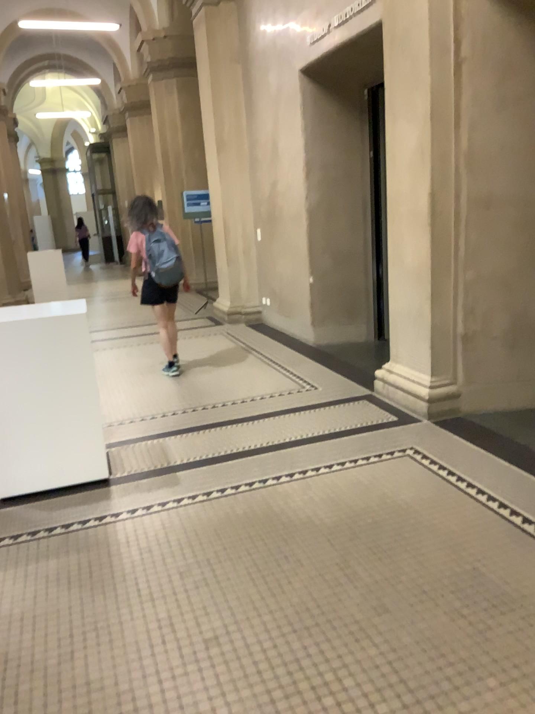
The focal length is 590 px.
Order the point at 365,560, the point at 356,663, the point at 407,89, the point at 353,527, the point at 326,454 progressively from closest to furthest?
the point at 356,663
the point at 365,560
the point at 353,527
the point at 326,454
the point at 407,89

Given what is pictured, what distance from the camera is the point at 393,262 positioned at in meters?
4.36

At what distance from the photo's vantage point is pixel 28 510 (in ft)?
10.2

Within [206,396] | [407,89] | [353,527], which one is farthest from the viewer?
[206,396]

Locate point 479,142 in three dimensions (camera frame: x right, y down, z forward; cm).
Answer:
(134, -130, 372)

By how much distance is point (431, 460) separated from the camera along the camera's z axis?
3.36 meters

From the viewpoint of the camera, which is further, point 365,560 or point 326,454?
point 326,454

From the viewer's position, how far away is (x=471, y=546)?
98.8 inches

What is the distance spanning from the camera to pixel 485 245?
3.88 m

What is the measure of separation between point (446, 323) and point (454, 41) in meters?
1.74

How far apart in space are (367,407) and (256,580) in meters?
2.12

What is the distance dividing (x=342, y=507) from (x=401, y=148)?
8.02 ft

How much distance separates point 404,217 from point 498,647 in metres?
2.89

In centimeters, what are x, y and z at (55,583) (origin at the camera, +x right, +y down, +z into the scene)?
(-88, 97, 246)

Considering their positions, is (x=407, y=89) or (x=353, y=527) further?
(x=407, y=89)

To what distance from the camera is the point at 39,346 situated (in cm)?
319

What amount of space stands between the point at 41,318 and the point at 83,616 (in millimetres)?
1589

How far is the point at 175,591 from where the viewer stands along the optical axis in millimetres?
2357

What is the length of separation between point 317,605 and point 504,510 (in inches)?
43.6

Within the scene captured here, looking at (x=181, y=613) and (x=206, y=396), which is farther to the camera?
(x=206, y=396)

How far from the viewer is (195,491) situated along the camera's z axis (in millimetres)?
3199

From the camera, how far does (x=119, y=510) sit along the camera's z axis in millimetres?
3037

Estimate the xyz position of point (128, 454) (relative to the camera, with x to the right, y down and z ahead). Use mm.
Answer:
(-869, 663, 3732)
